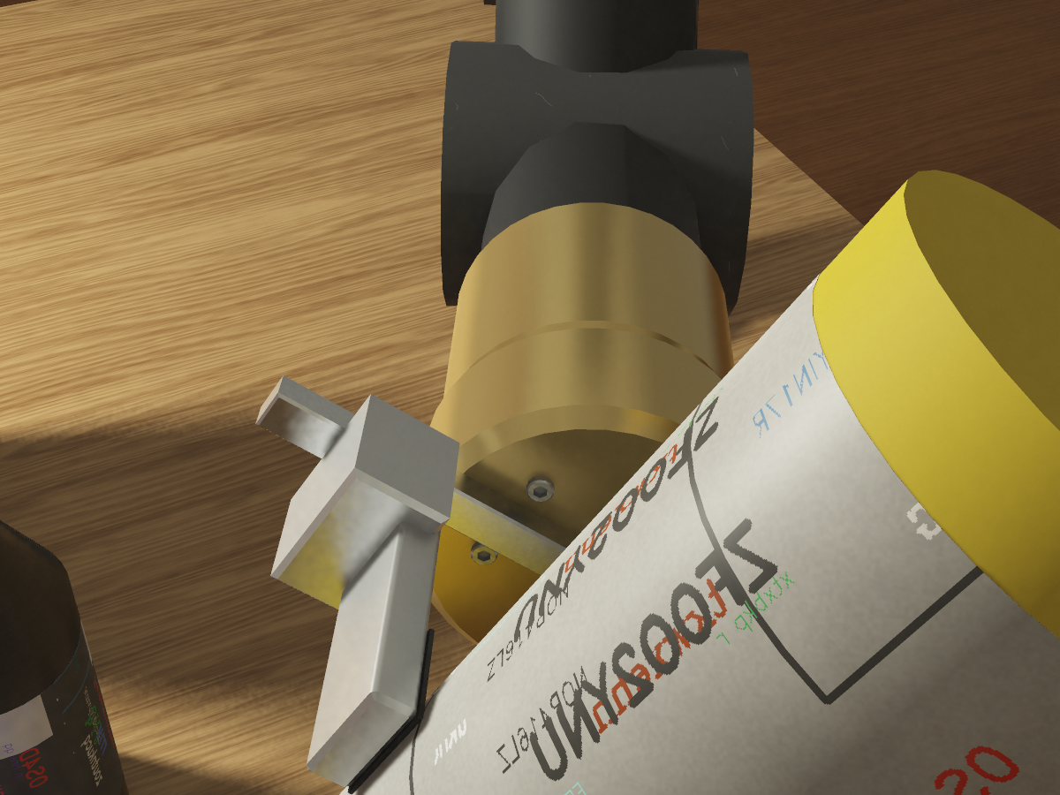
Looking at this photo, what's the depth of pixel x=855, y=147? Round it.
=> About 233 cm
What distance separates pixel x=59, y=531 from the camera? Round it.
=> About 61 cm
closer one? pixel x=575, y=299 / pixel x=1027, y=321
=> Pixel x=1027, y=321
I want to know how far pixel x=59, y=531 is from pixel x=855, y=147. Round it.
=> About 191 cm
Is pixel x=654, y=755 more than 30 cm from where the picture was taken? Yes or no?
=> No
